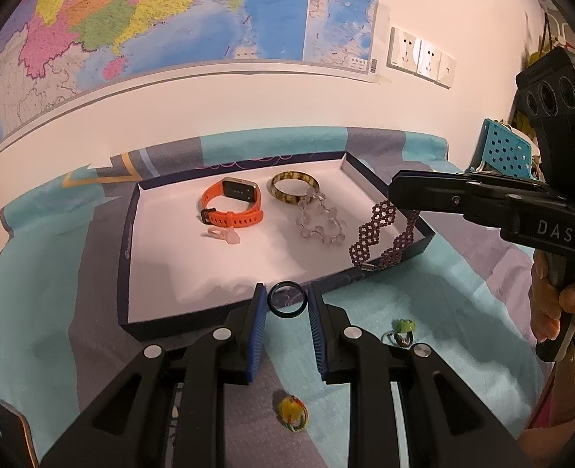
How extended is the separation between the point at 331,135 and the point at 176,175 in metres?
0.27

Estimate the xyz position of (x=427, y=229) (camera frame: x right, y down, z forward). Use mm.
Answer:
(154, -4, 221)

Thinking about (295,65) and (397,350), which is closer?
(397,350)

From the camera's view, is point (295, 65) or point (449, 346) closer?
point (449, 346)

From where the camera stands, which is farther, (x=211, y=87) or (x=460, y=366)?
(x=211, y=87)

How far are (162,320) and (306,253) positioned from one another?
0.14m

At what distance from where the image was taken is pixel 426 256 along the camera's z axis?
0.757ft

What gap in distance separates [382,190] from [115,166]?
0.38m

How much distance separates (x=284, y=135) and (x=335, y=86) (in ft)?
0.43

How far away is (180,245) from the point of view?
0.692 feet

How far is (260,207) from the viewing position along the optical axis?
26.2cm

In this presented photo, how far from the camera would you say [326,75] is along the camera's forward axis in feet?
1.04

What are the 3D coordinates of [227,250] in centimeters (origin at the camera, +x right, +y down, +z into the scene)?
(-5.6, 1.6, 21.4)

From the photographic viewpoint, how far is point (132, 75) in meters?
0.20

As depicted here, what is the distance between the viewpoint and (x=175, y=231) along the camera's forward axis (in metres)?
0.22

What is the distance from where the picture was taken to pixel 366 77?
33.6cm

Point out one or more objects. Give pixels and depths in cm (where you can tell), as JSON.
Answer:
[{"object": "black ring", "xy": [286, 299]}, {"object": "clear bead bracelet", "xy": [321, 221]}, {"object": "yellow ring", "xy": [292, 412]}, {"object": "shallow white box lid", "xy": [160, 259], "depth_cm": 19.5}, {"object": "orange watch", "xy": [231, 208]}, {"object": "blue perforated basket", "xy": [506, 150]}]

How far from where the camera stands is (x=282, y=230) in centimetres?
23.9
